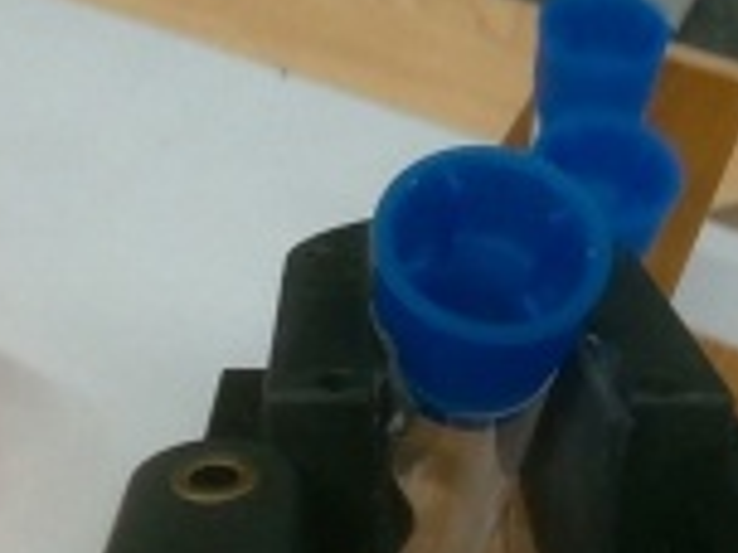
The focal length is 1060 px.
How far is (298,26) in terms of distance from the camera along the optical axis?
14.61 inches

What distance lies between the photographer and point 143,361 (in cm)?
25.0

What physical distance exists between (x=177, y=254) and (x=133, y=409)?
4.8cm

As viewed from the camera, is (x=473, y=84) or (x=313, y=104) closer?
(x=313, y=104)

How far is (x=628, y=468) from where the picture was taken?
76mm

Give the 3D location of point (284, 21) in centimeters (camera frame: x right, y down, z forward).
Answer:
(-3.0, -9.0, 37.2)

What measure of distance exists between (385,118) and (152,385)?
110mm

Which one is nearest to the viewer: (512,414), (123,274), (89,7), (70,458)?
(512,414)

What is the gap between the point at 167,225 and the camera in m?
0.279

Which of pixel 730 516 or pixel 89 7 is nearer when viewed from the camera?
pixel 730 516

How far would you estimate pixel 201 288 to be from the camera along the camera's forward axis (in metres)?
0.265

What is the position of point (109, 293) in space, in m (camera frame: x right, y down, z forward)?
(-0.065, 0.004, 0.263)

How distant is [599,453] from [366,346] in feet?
0.061

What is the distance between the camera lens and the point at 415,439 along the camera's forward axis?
8.8cm

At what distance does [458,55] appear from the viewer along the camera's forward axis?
14.23 inches

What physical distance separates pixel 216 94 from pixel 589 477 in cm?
25.2

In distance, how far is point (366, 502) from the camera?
0.076 metres

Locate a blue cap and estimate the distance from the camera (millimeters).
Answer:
[492, 259], 87 millimeters
